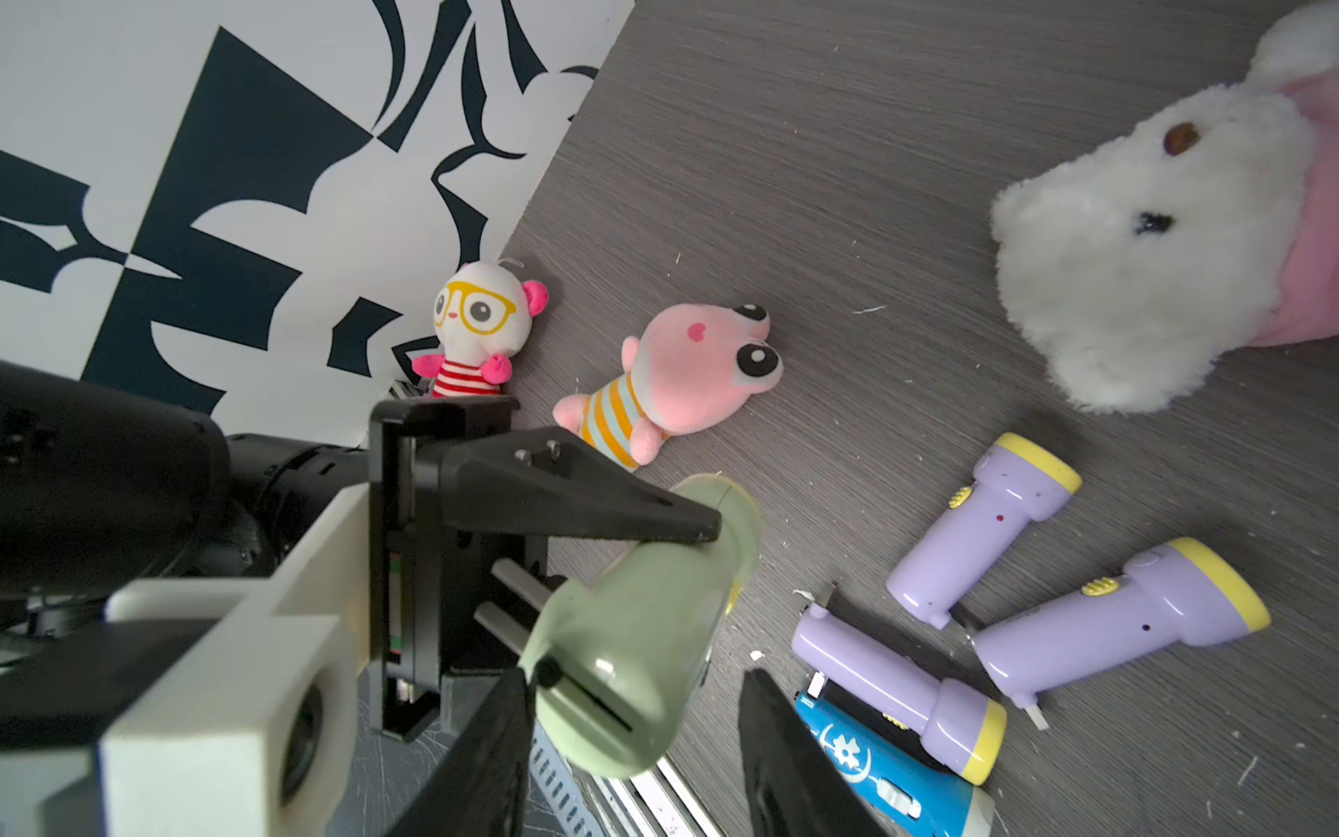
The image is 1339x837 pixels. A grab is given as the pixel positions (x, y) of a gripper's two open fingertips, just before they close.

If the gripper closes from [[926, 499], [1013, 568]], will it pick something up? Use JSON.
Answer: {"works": true}

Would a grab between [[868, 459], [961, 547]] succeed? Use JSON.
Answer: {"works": false, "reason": "finger_hits_object"}

